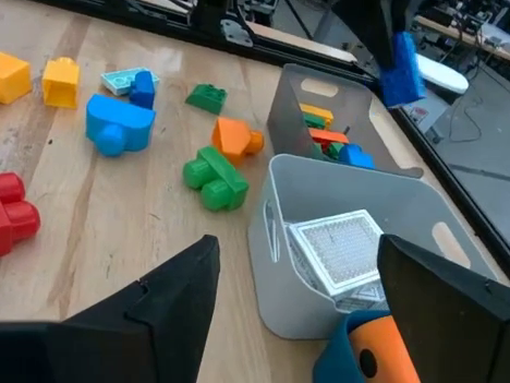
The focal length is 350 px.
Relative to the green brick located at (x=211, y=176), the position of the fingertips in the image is lower.
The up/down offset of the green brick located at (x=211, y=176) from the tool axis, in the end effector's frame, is 0.054m down.
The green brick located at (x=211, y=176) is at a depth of 0.346m.
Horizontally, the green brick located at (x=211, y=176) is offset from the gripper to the left.
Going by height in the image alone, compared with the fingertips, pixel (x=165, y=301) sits lower.
